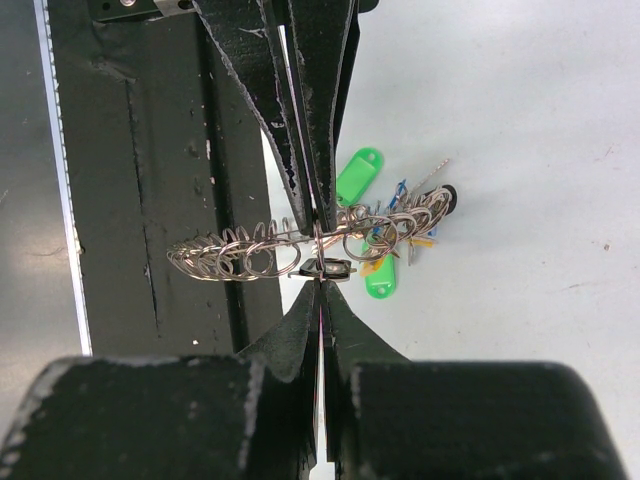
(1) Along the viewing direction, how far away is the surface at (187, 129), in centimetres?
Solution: 31 cm, roughly.
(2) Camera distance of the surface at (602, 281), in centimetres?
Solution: 29 cm.
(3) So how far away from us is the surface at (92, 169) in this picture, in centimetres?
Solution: 31 cm.
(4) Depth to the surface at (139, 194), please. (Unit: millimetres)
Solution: Roughly 313 mm from the viewpoint.
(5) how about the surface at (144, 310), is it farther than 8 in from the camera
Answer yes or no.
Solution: yes
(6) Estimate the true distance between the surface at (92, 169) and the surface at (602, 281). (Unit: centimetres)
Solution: Best guess: 41 cm.
